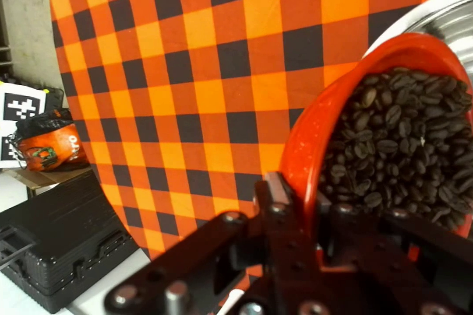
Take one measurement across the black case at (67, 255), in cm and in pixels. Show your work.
Real size ≈ 48.3 cm
Opposite edges: (32, 197), (87, 289)
Apparent size = √((87 - 32)² + (289 - 197)²) = 107 px
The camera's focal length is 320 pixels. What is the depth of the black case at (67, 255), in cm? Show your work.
Depth = focal length · real size / apparent size = 320 · 48.3 / 107 = 144.4 cm
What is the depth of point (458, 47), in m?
0.25
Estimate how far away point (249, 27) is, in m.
0.35
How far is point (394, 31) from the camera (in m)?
0.23
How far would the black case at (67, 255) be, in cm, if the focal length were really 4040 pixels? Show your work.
Depth = focal length · real size / apparent size = 4040 · 48.3 / 107 = 1823.7 cm
